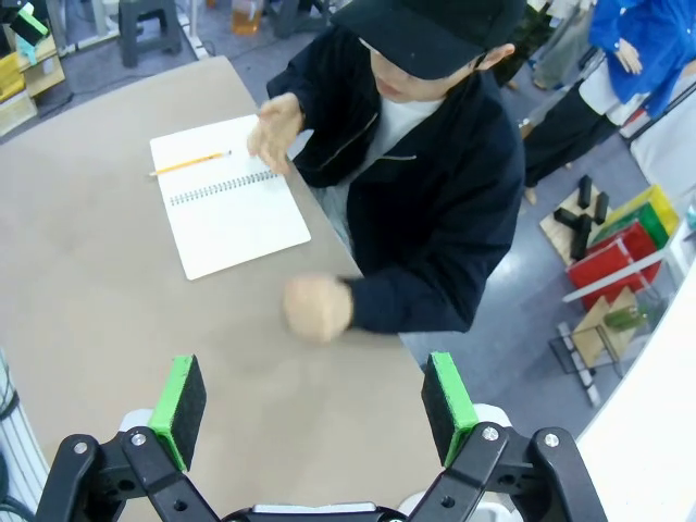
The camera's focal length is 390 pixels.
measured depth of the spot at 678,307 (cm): 91
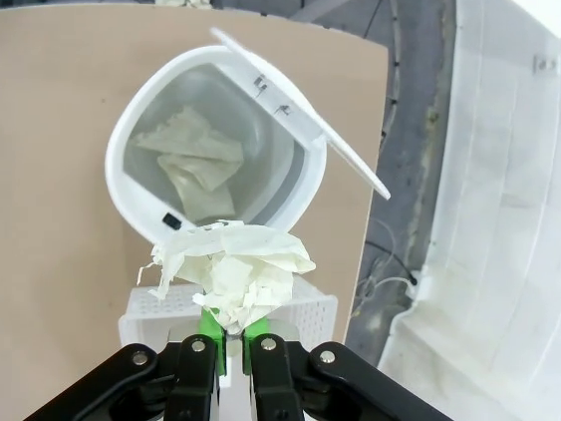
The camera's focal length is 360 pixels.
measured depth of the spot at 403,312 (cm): 173
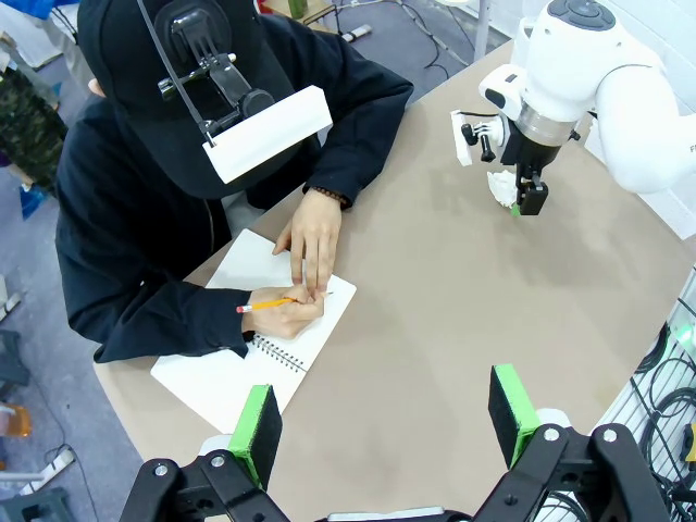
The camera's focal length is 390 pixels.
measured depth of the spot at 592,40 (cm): 26
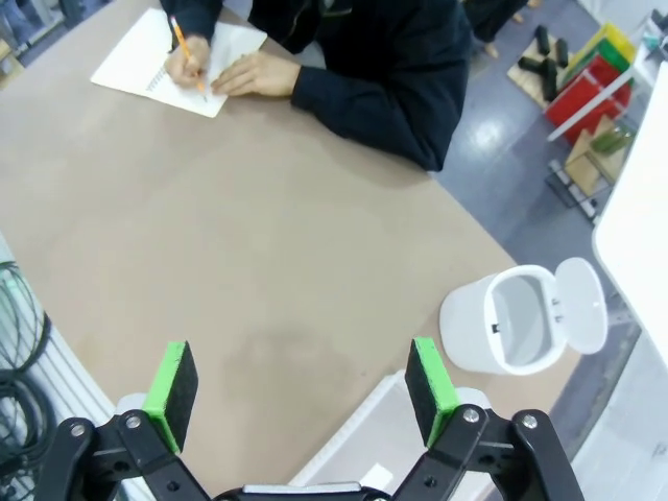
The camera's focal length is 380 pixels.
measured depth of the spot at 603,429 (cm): 136
